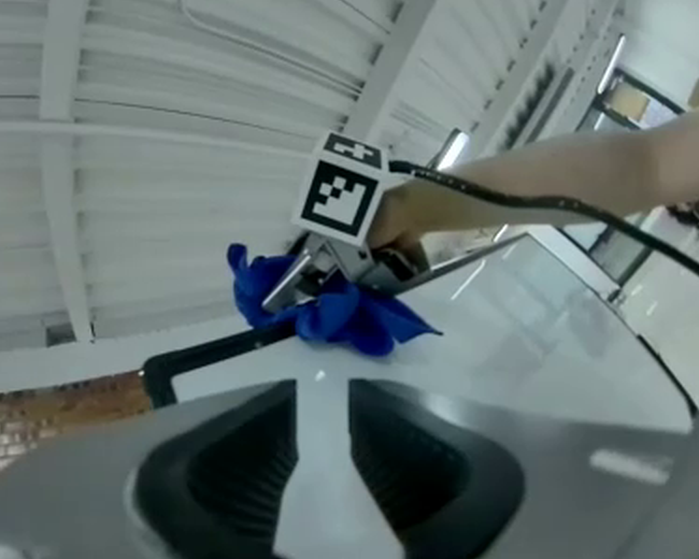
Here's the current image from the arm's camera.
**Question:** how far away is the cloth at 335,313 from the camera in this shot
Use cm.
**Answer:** 27.8 centimetres

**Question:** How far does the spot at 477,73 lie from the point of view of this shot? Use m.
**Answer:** 1.935 metres

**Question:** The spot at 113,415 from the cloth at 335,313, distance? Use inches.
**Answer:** 63.4 inches

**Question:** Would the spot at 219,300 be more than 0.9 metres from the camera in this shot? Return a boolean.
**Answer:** True

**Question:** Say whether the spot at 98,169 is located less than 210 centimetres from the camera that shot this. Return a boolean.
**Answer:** True

